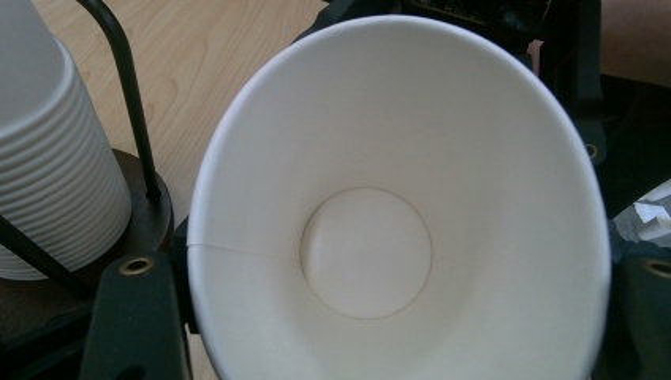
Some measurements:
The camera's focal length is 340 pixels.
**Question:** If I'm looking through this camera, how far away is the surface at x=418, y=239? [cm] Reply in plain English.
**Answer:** Maybe 12.7 cm.

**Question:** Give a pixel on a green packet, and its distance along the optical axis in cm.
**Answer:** I don't see a green packet.

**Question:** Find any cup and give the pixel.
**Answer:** x=364, y=254

